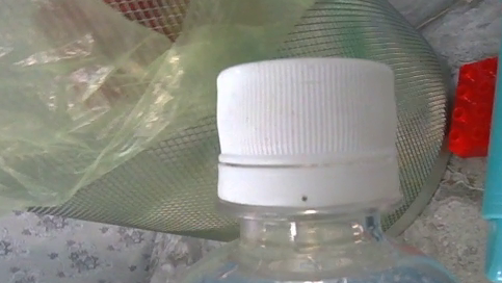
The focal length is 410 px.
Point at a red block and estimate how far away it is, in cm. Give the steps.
Location: (475, 92)
Endpoints: (466, 157), (478, 61)
Apparent size = √((478 - 466)² + (157 - 61)²) = 97 px
Real size ≈ 6.5 cm
Distance = focal length × real size / apparent size = 410 × 6.5 / 97 = 27.5 cm
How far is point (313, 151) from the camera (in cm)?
6.9
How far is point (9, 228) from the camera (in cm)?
62.6
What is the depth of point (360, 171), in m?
0.072
